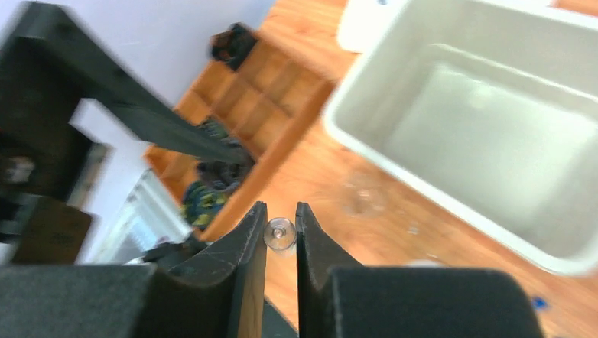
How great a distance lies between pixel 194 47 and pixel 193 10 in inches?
2.77

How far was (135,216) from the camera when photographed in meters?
0.718

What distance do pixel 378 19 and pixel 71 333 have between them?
61.3 centimetres

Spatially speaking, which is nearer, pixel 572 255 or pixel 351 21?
pixel 572 255

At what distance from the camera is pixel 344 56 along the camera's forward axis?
575mm

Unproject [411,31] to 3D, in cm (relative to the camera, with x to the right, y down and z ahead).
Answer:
(14.4, -17.7, 42.2)

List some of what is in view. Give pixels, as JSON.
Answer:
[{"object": "clear test tube", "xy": [279, 232]}]

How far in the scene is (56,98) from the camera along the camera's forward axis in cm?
16.4

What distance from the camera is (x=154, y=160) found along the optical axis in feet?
2.232

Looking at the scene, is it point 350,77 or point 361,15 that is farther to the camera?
point 361,15

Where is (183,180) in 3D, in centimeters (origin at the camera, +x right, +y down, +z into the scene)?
(-22.5, 2.1, 63.6)

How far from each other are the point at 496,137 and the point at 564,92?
8.5 cm

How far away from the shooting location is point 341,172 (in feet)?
1.731

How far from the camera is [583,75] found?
0.345 metres

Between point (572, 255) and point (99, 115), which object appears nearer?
point (572, 255)

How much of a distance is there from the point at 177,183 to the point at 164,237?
0.118m

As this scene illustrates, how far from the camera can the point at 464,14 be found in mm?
377

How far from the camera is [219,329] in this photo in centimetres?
5.7
